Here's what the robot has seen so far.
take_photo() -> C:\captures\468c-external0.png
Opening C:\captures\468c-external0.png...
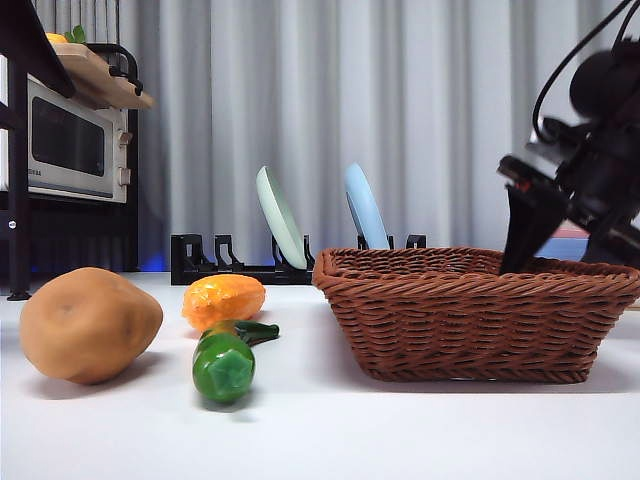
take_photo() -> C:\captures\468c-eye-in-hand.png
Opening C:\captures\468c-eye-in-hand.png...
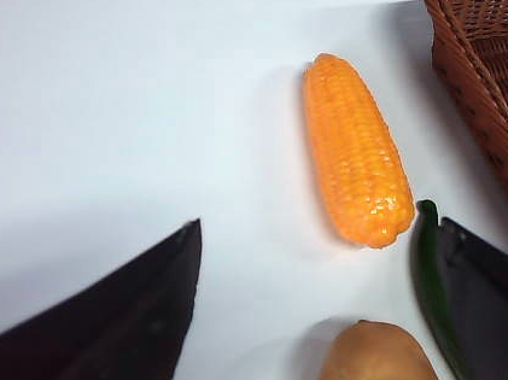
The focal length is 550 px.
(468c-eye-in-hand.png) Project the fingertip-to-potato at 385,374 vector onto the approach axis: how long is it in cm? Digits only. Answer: 7.2
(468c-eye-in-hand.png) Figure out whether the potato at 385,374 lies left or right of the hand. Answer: right
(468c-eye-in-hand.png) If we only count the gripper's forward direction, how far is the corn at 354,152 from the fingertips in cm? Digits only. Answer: 17.8
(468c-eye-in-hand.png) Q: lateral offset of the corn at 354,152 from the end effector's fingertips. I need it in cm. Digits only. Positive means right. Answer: 2.0
